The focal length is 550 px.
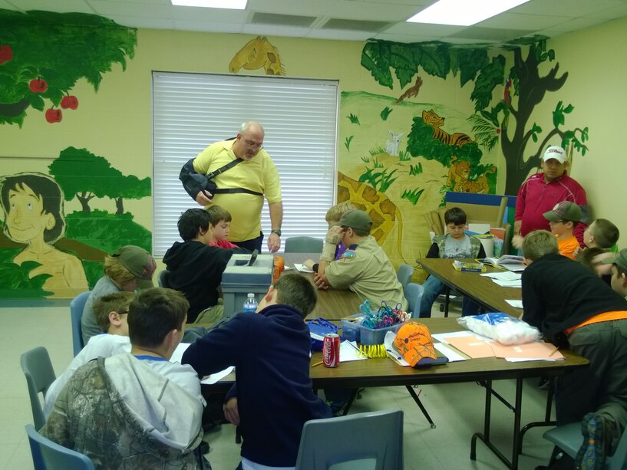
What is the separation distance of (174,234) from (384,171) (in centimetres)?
248

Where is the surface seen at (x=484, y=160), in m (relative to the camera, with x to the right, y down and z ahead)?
(2.04, -0.89, 6.55)

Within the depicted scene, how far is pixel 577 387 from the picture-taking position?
8.55ft

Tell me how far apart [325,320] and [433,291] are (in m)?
2.35

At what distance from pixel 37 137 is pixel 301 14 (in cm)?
301

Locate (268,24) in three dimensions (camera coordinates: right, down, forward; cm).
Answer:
(-43, -200, 527)

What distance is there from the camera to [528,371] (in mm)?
2524

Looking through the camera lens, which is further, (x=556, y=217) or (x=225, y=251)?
(x=556, y=217)

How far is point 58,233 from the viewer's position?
592cm

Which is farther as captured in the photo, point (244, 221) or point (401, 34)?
point (401, 34)

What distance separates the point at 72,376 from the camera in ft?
5.72

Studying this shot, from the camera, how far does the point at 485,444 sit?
322cm

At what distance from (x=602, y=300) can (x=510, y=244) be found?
3376mm

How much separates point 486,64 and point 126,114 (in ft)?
13.3

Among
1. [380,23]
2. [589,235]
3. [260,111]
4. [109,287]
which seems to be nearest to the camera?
[109,287]

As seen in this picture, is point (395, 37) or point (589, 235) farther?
point (395, 37)

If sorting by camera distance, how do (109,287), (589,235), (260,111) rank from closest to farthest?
(109,287), (589,235), (260,111)

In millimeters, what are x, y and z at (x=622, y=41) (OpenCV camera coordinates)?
(2602, -1626, 4605)

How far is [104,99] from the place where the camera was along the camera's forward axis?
19.0 ft

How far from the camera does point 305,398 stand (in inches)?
80.3

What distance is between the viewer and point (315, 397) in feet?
7.01

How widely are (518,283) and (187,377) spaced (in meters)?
2.78

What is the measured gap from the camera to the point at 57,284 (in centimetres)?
601
